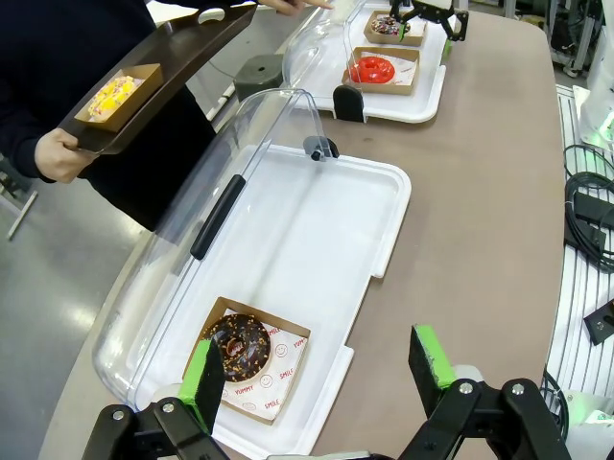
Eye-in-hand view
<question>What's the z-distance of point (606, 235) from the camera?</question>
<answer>From the viewpoint of this photo, point (606, 235) is 52.5 cm away.</answer>
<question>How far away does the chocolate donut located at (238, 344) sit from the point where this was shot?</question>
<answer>The camera's distance to the chocolate donut located at (238, 344) comes out to 42.7 cm.</answer>
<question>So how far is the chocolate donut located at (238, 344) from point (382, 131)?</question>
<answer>The Euclidean distance from the chocolate donut located at (238, 344) to point (382, 131) measures 42.4 cm.</answer>
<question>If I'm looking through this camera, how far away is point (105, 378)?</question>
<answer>The camera depth at point (105, 378) is 28.9 cm.</answer>
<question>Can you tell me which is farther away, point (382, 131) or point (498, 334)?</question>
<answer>Between point (498, 334) and point (382, 131), the one that lies farther from the camera is point (382, 131).</answer>
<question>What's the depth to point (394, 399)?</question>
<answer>The z-distance from the camera to point (394, 399) is 38.5 cm.</answer>
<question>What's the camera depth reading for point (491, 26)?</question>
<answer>In this image, the depth of point (491, 26) is roughly 69.2 cm.</answer>
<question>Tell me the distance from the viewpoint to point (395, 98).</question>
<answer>The camera's distance to point (395, 98) comes out to 61.1 cm.</answer>
